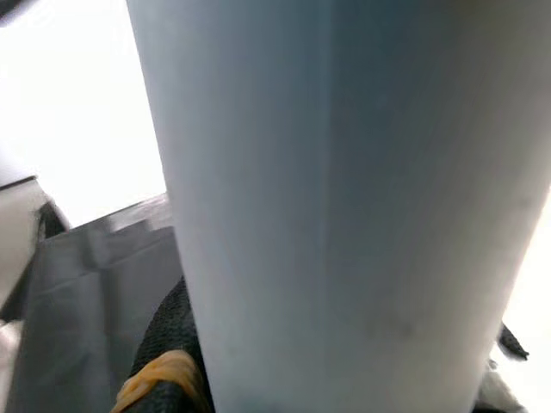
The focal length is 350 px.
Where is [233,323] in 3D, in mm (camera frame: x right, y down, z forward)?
(-7, 21, 59)

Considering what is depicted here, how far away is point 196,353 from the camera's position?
0.213ft

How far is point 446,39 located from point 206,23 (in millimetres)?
29

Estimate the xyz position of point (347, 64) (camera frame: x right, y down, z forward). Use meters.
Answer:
(0.009, -0.016, 0.041)

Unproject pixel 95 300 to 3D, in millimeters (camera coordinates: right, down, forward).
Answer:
(-180, 97, 346)

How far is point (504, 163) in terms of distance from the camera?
46 millimetres

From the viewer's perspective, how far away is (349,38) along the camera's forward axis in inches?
1.54

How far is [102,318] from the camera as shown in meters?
0.32

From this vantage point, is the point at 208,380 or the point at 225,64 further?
the point at 208,380

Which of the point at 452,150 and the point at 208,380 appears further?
the point at 208,380

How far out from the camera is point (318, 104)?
42 mm

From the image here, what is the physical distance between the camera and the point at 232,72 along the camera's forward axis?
0.143 ft

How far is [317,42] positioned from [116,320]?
33.2 centimetres

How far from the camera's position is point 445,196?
0.151 ft

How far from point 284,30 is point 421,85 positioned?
1.8 centimetres

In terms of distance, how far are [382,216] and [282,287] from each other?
1.8cm

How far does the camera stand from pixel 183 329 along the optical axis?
0.07 metres

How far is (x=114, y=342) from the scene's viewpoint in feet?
0.94
